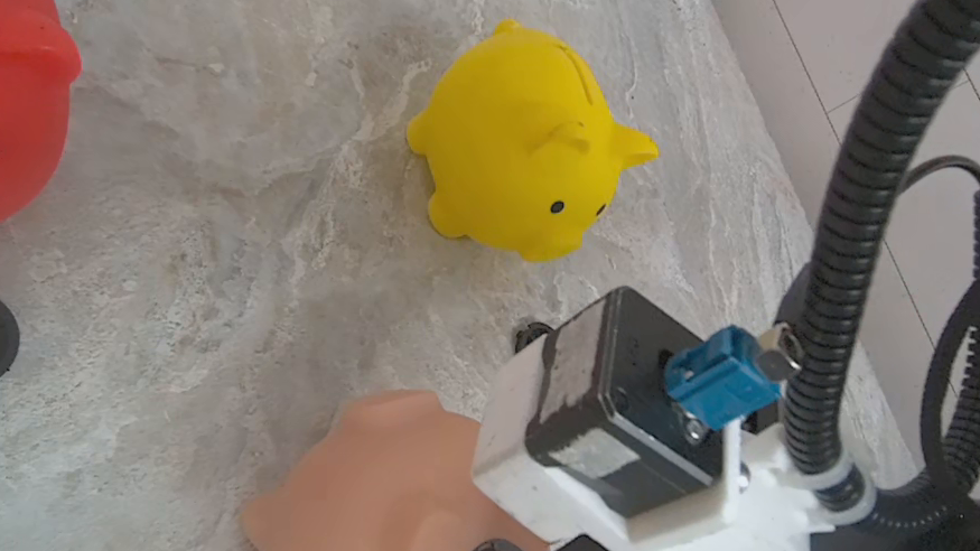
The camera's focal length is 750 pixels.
width (the yellow piggy bank) (cm) = 11
